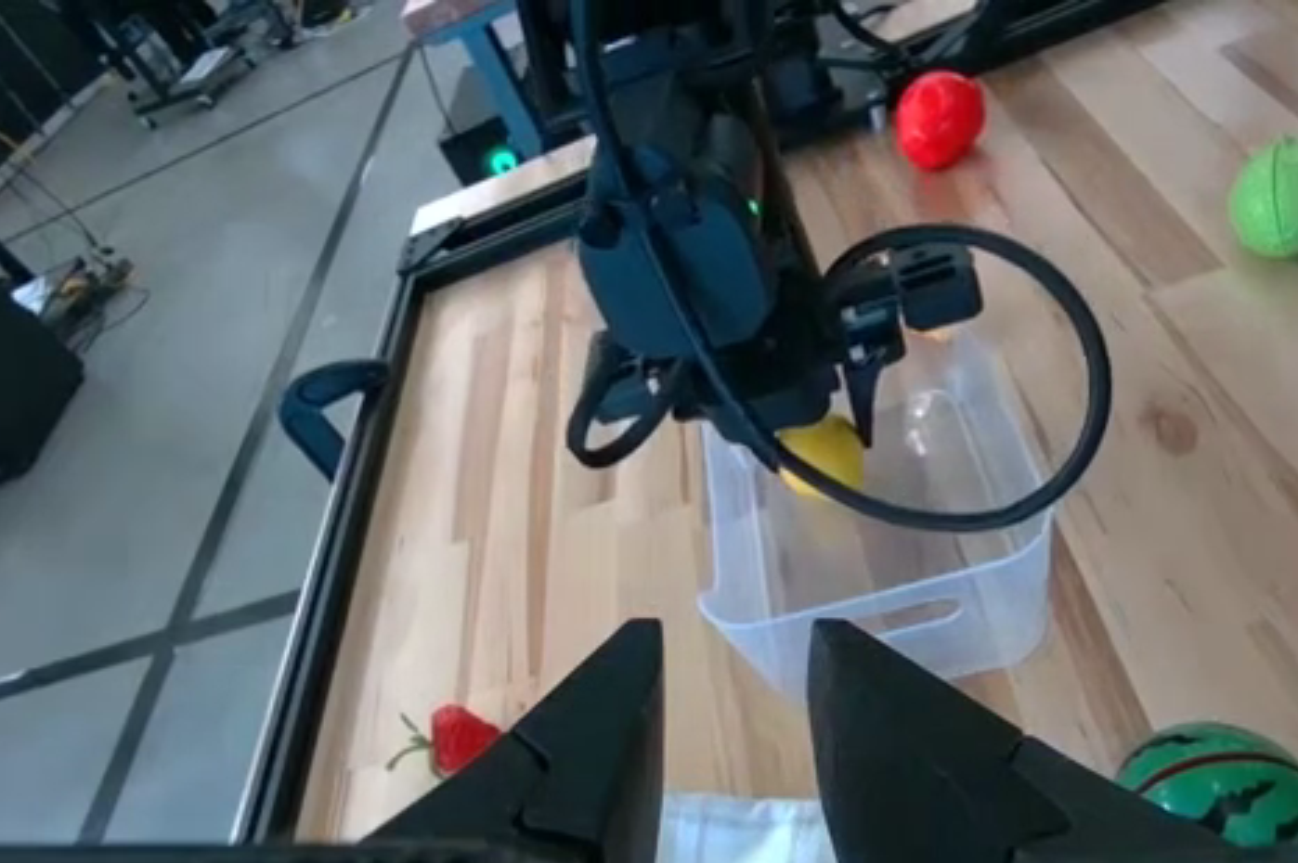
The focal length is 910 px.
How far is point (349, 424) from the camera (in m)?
0.735
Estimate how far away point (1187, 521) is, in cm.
39.6
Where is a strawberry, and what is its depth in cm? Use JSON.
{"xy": [460, 733], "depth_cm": 45.8}
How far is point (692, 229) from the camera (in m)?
0.285
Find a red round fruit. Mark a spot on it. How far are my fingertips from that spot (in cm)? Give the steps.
Where the fingertips would meet: pixel (753, 667), depth ~ 11.0 cm
Red round fruit: pixel (937, 115), depth ~ 61.8 cm
Ahead = object depth - fingertip depth = 61.8 - 11.0 = 50.8 cm
Right of the fingertips ~ 17.4 cm
Down from the fingertips ~ -29.1 cm
Total distance = sqrt(ahead**2 + right**2 + down**2) = sqrt(50.8**2 + 17.4**2 + (-29.1)**2) = 61.1 cm
